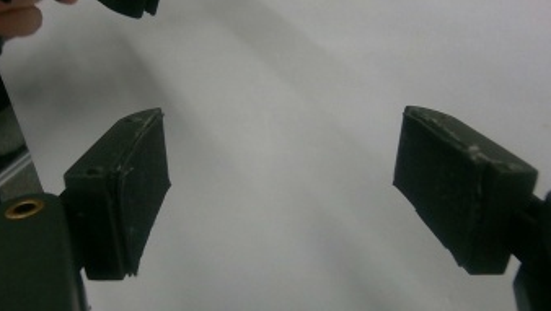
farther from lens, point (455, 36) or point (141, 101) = point (141, 101)
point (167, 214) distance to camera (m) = 0.20
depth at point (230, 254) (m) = 0.18
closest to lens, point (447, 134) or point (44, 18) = point (447, 134)
